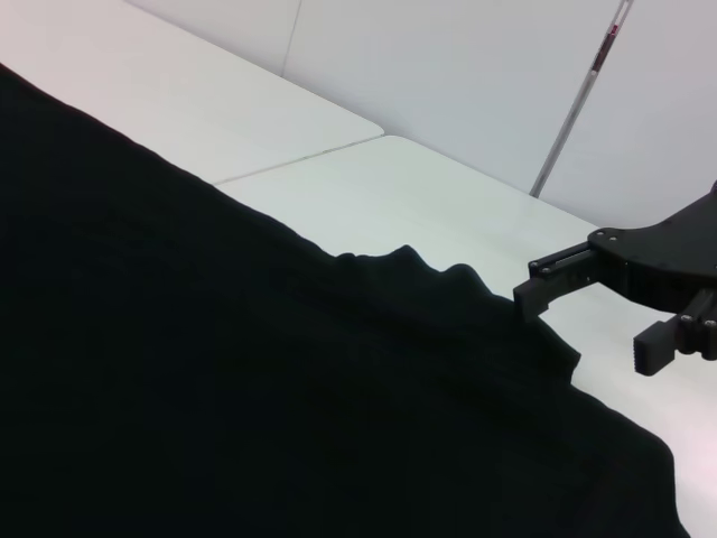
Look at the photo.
Input: Which of the point at [562, 434] and the point at [86, 383] is at the greater distance from the camera?
Output: the point at [562, 434]
Input: Can you tell if the point at [375, 263] is closer to the camera than the point at [219, 387]? True or false?
Output: false
Input: How far off is the point at [343, 244] from whoever took this picture? Don't use digits.
Output: fifty-five centimetres
Input: Given 20 centimetres, is the point at [418, 437] nearer the camera than that? True or false?
Output: false
Input: How far is the point at [193, 371] from me, looking through this camera? Don't use digits.
Output: thirty-six centimetres
